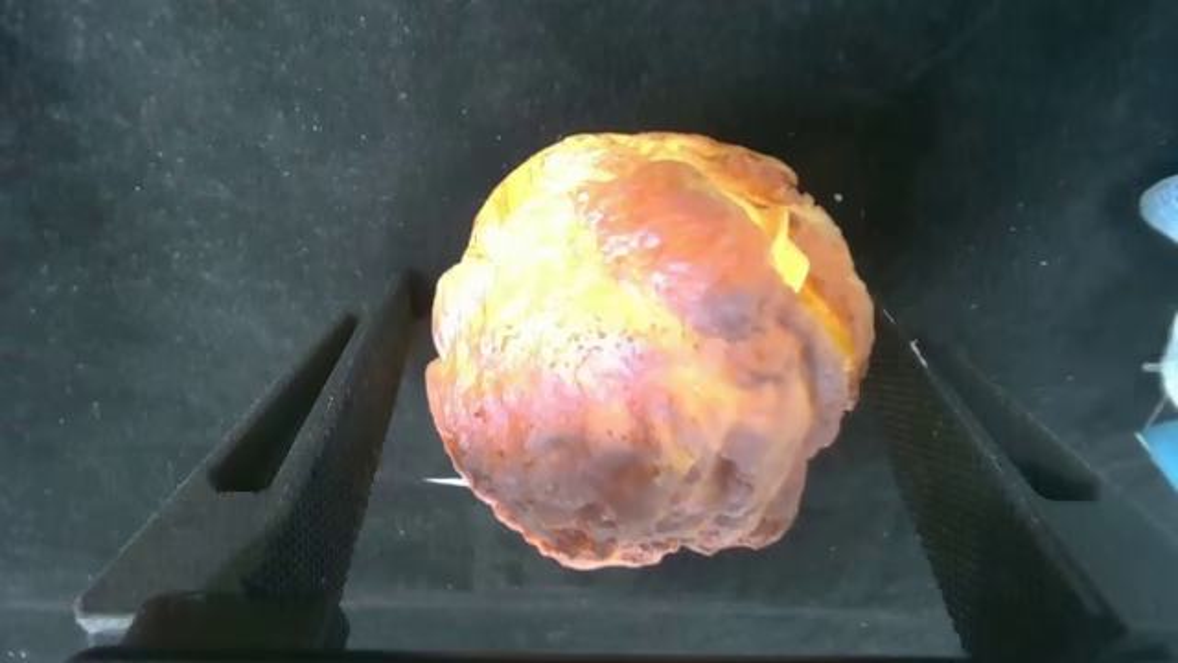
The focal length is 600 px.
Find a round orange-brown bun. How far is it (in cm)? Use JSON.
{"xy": [652, 304], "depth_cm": 7.6}
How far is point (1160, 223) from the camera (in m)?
0.103
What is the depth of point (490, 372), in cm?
8.2
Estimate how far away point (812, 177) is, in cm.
11.1
